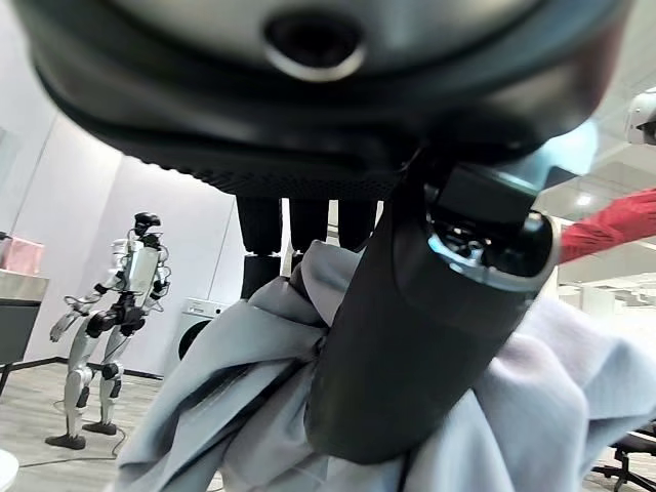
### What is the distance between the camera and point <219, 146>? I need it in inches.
Roughly 2.5 inches

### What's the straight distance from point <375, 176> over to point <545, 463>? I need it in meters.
Roughly 0.082 meters

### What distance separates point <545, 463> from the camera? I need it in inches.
Roughly 3.0 inches

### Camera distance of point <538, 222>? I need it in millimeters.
Roughly 65 millimeters

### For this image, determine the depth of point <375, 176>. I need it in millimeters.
Roughly 73 millimeters

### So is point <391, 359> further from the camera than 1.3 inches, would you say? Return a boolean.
True

